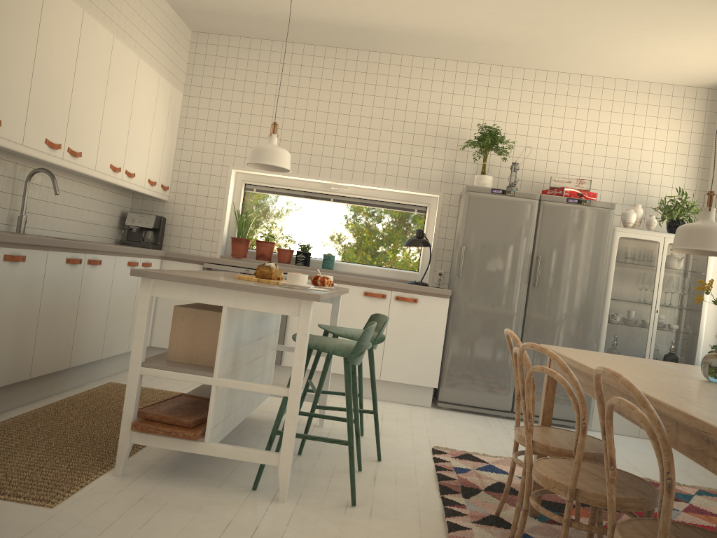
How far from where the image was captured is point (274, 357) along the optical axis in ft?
12.5

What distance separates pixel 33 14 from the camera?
3.31 meters

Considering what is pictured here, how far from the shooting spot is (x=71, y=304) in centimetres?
366

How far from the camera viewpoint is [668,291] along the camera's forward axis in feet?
15.7

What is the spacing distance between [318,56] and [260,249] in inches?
69.7

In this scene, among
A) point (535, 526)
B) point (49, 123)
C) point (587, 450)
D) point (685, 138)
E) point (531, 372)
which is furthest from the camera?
point (685, 138)

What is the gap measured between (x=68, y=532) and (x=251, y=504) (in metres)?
0.69

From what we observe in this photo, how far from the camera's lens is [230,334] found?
2.70m

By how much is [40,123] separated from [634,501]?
3.43 m

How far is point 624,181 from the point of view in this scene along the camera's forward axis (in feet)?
17.2

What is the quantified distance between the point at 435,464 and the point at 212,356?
1397 millimetres

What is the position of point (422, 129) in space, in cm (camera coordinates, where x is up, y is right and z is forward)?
(117, 55, 538)

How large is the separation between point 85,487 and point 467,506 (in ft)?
5.22

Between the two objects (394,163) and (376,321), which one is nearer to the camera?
(376,321)

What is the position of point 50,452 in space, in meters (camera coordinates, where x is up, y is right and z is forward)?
(-0.83, -1.35, 2.72)

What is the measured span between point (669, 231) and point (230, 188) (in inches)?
145

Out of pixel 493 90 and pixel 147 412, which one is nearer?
pixel 147 412

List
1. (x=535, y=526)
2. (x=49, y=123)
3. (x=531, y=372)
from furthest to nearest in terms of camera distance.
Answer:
(x=49, y=123) → (x=535, y=526) → (x=531, y=372)

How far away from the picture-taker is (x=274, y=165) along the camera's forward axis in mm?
3086

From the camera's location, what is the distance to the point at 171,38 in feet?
16.8

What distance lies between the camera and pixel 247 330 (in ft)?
9.86

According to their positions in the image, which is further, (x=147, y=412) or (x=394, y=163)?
(x=394, y=163)

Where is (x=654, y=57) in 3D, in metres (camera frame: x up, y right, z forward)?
(1.58, 2.26, 4.73)
